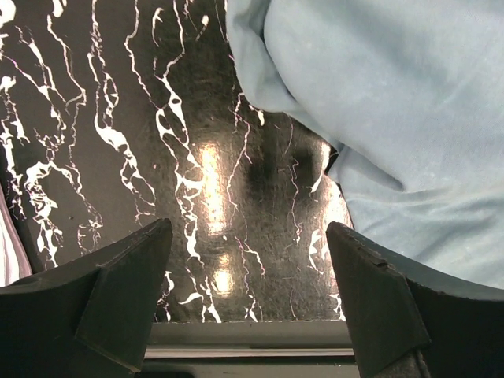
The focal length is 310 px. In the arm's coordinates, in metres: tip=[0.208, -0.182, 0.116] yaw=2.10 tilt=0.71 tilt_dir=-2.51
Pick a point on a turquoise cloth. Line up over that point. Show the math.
Turquoise cloth: pixel (396, 80)
Going straight down, the gripper lands at: (262, 194)
Gap right in the picture ≈ 0.078 m
Gap up in the picture ≈ 0.077 m
Picture right, in the arm's axes = (cos(yaw), sin(yaw)) = (cos(2.10), sin(2.10)) = (-0.505, 0.863)
Picture up, in the arm's axes = (-sin(yaw), cos(yaw)) = (-0.863, -0.505)
Move = gap right × picture right + gap up × picture up = 0.078 × (-0.505, 0.863) + 0.077 × (-0.863, -0.505) = (-0.106, 0.028) m
Goal = tip + move = (0.208, -0.182) + (-0.106, 0.028) = (0.102, -0.154) m
Distance to move = √((-0.106)² + 0.028²) = 0.110 m
Already lined up (within 0.02 m)? 0.110 ≥ 0.02, so no
